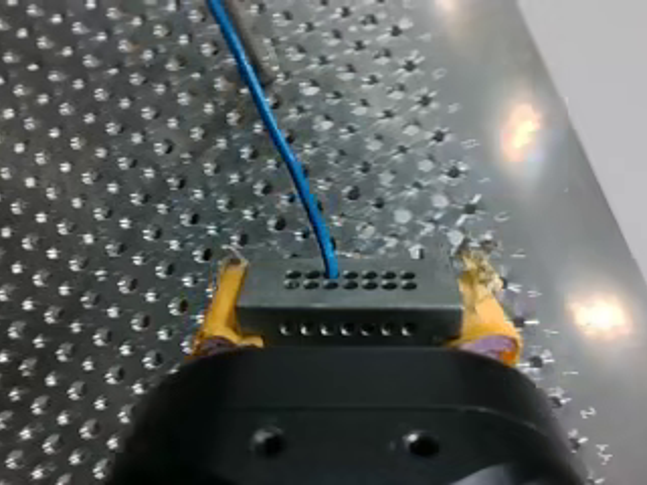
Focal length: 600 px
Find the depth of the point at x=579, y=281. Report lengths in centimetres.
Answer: 28.4 cm
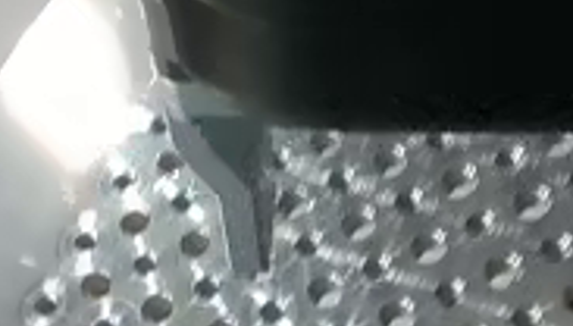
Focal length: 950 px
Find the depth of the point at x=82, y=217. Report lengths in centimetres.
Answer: 27.1 cm
